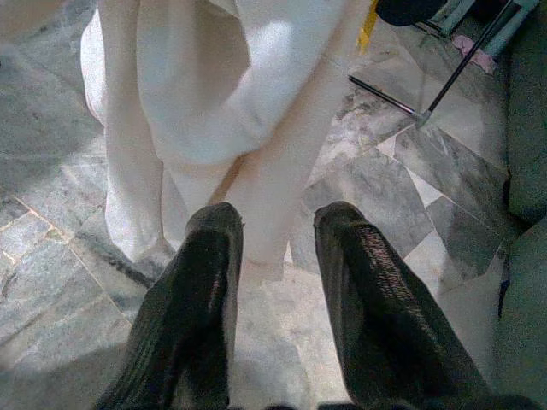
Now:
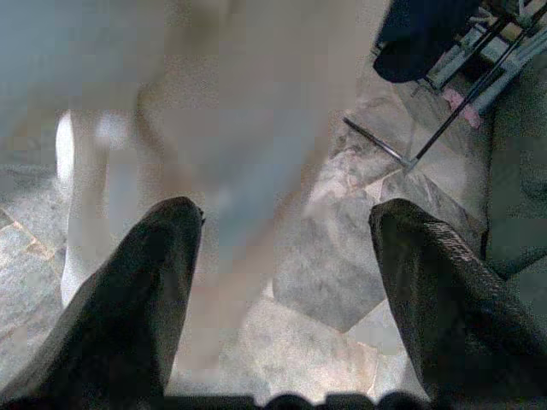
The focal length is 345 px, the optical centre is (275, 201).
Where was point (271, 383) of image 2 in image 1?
[298, 346]
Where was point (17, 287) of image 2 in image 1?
[41, 272]
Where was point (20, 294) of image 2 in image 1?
[45, 278]
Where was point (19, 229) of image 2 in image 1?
[35, 217]
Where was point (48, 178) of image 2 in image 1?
[57, 165]
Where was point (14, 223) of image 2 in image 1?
[30, 211]
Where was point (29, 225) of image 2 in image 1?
[44, 212]
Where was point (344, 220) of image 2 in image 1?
[358, 181]
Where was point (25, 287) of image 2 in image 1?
[48, 272]
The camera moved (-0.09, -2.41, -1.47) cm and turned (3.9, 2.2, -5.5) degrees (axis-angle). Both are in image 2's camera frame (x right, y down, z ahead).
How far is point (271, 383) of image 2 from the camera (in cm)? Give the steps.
In image 1: (298, 346)
Lens distortion: small
Corrected for the turn = (298, 346) rotated by (-3.9, -2.2, 5.5) degrees = (270, 375)
Shift in y = 375 − 383 = -8 px, too small to triangulate
Depth ≈ 65.8 cm
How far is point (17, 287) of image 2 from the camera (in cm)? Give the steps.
In image 1: (41, 272)
Lens distortion: small
Corrected for the turn = (41, 272) rotated by (-3.9, -2.2, 5.5) degrees = (10, 275)
Shift in y = 275 − 287 = -12 px
Pixels from centre = 275 − 201 = 74 px
Depth = (focal length × move down − pixels from centre × move ahead) ÷ shift = (345 × (-2.41) − 74 × (-1.47)) ÷ (-12) = (-831.45 − (-108.78)) ÷ (-12) = -722.67 ÷ (-12) = 60.2 cm
